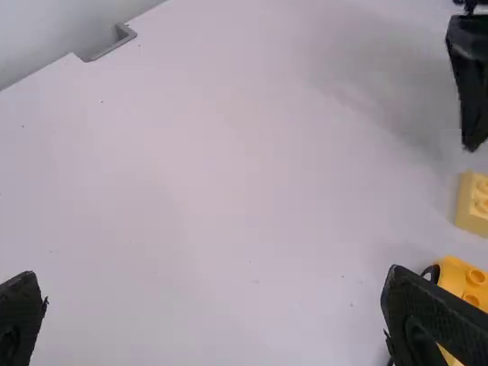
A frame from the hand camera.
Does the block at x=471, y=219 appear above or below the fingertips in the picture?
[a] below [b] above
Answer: b
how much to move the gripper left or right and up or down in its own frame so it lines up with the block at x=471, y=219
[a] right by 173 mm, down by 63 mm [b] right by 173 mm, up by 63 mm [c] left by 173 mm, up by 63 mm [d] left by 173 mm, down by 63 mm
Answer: a
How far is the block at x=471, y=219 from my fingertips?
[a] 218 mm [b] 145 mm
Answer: a
